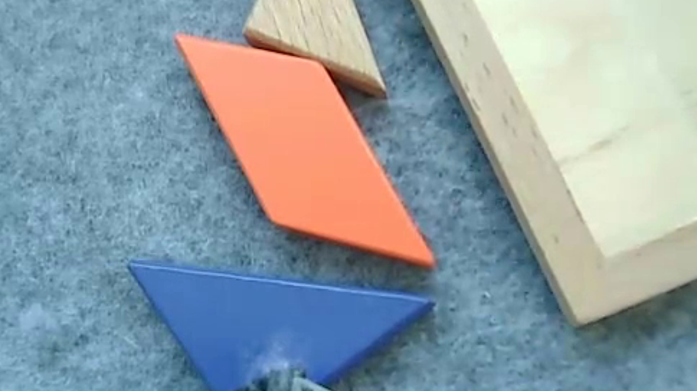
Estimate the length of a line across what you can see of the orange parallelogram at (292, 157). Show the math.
True size ≈ 2.5 cm
Opposite edges: (251, 182), (354, 122)
Size in pixels = √((354 - 251)² + (182 - 122)²) = 119 px
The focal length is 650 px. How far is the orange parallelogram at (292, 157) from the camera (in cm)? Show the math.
Depth = focal length × true size / size in pixels = 650 × 2.5 / 119 = 13.7 cm
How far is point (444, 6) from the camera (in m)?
0.132
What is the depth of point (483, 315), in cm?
13.4
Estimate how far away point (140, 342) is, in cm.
14.8
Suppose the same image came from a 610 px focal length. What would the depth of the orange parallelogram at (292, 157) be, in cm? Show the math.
Depth = focal length × true size / size in pixels = 610 × 2.5 / 119 = 12.8 cm
